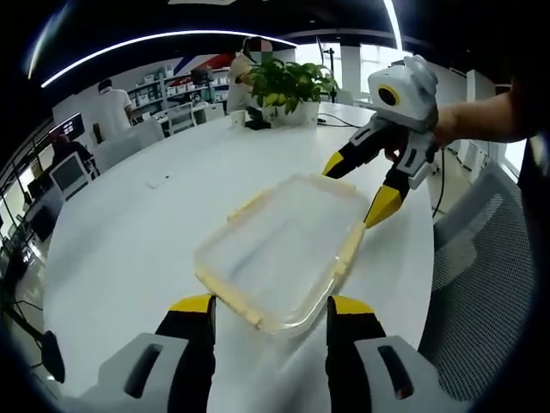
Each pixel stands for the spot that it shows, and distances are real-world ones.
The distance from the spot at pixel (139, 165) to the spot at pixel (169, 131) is 2.486 metres.
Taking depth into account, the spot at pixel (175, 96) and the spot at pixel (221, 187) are 5.872 metres apart.
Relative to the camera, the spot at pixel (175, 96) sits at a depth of 4.141 metres.
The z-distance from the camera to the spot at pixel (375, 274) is 0.182 metres.
